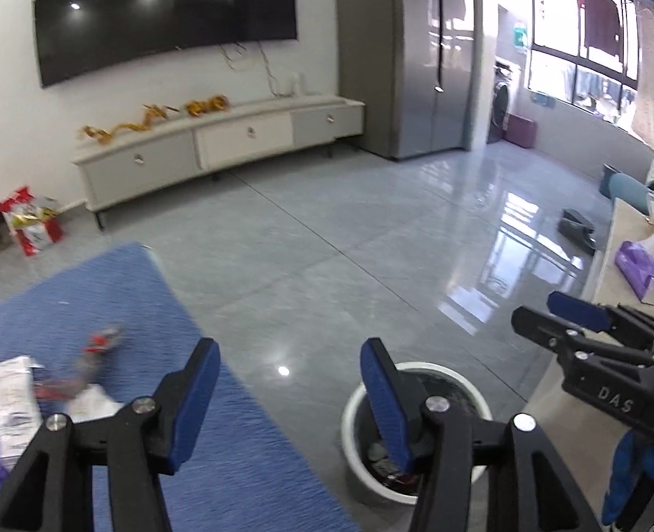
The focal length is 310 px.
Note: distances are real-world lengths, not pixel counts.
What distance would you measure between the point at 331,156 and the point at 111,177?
142.8 cm

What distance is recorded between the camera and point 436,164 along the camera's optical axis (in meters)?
2.12

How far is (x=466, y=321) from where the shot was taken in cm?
93.6

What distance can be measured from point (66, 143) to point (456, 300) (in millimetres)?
1987

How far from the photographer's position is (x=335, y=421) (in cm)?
67.7

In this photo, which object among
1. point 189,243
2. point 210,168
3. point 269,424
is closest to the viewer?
point 269,424

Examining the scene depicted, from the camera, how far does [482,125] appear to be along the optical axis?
2.40m

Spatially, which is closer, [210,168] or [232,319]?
[232,319]

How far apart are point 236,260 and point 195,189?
0.78 meters

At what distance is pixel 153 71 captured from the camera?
1278 millimetres

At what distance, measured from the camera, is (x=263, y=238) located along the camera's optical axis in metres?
1.27

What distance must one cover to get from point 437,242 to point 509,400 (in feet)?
2.48

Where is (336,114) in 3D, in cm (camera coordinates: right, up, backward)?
(8.5, 99.1, -189.6)

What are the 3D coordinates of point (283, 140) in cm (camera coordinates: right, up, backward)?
(-24.6, 75.4, -176.3)

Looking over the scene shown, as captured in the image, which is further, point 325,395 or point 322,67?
point 322,67

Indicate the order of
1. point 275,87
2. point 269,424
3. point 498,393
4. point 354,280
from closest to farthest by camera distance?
1. point 269,424
2. point 498,393
3. point 354,280
4. point 275,87

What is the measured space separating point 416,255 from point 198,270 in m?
0.84

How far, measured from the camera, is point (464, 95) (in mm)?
2103

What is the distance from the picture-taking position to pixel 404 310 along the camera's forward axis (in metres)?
0.97

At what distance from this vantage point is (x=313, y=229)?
1.33 metres

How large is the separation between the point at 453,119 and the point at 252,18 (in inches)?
65.25

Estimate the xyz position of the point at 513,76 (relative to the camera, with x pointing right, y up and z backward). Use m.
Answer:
(2.156, 2.057, -2.564)

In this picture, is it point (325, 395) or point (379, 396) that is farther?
point (325, 395)
